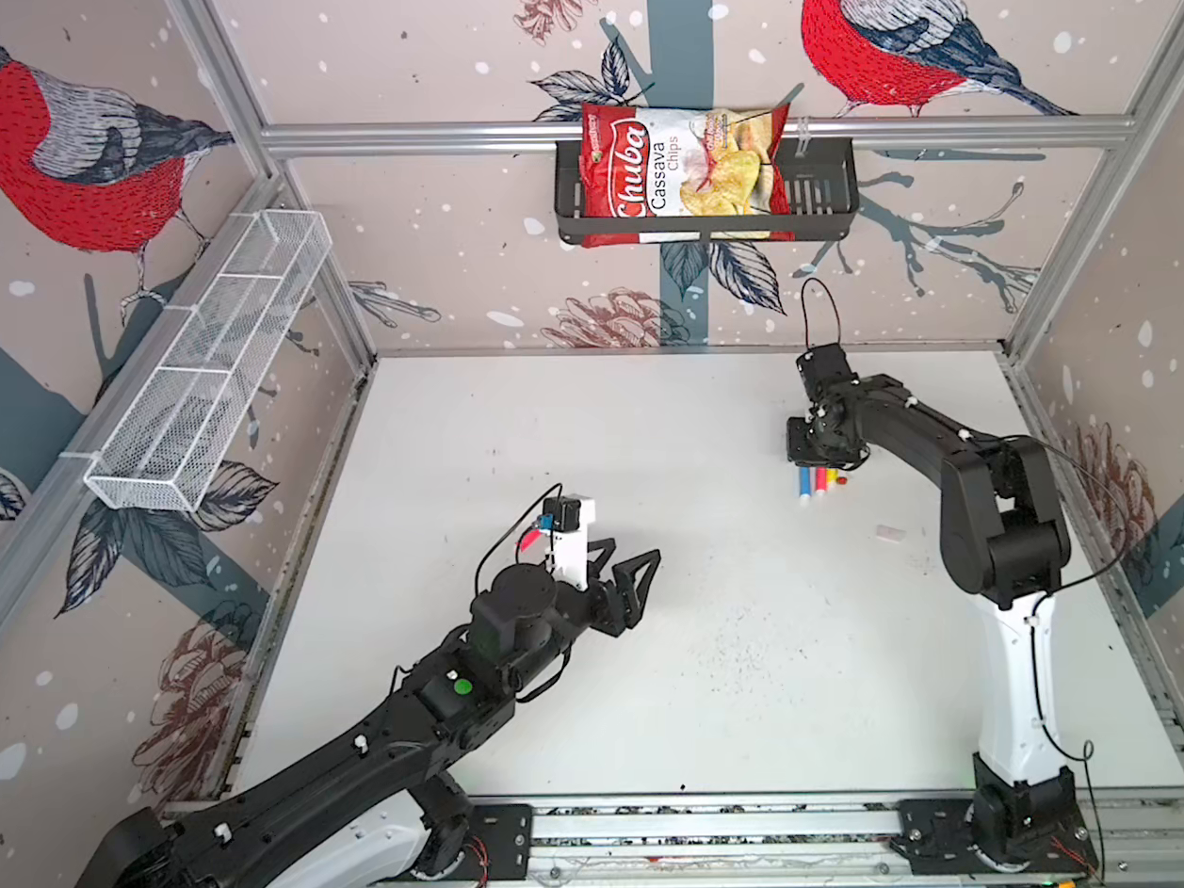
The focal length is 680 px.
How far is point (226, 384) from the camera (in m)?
0.714
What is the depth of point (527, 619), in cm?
57.6
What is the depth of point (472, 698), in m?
0.586
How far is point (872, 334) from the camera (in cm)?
126.8
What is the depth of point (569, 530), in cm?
67.1
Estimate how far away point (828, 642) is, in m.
0.890
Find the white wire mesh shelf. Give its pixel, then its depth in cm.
(233, 317), 84.7 cm
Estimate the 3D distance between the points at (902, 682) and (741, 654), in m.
0.209
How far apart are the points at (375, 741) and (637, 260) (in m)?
0.817
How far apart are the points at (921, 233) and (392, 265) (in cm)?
86.4
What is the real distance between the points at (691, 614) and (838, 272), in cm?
62.6
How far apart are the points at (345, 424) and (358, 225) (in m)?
0.346
